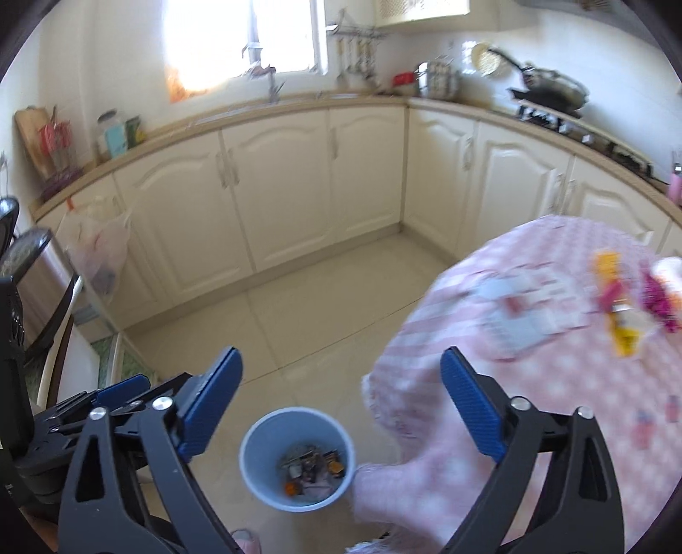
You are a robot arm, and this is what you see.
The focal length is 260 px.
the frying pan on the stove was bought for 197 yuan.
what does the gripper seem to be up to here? maybe putting trash in a bin
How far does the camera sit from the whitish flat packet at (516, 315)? Approximately 14.6 centimetres.
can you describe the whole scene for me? it's a bright kitchen with counters running around a corner, a window by the faucet, and pots and a pan over by the stove. a cloth-covered table with various small things on it is on the right, and a round bucket with some stuff inside sits on the tiled floor. two gripper fingers with blue pads reach in from the bottom.
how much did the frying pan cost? the frying pan cost 197 yuan.
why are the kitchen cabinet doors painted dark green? they're not, they're cream
